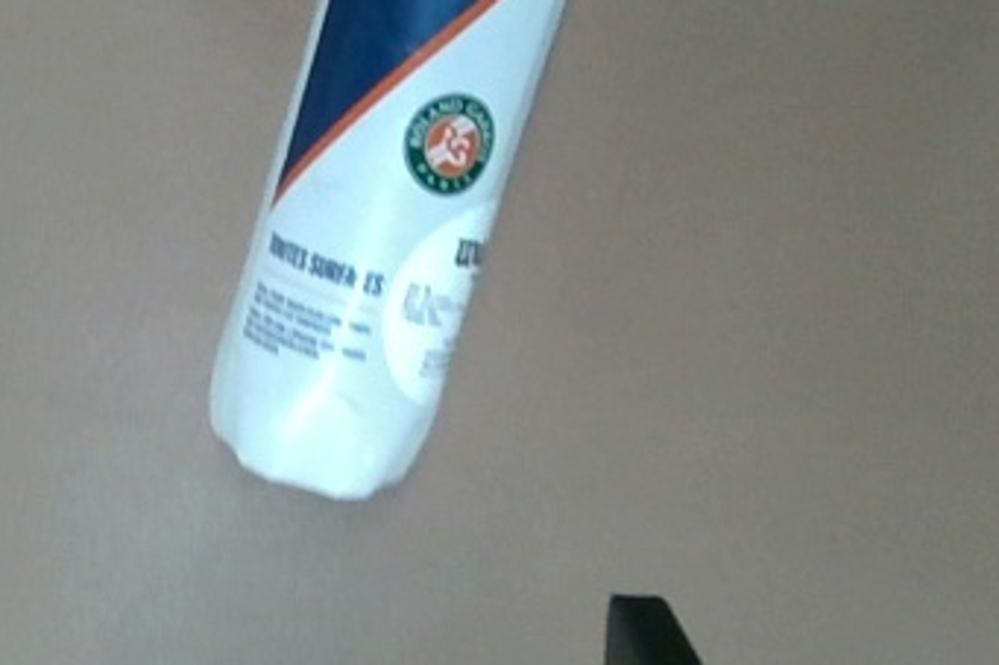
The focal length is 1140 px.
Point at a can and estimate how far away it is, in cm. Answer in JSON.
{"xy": [399, 156], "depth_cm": 33.0}
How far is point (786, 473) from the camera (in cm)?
42.5
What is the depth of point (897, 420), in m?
0.42
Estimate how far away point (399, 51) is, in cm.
32.4
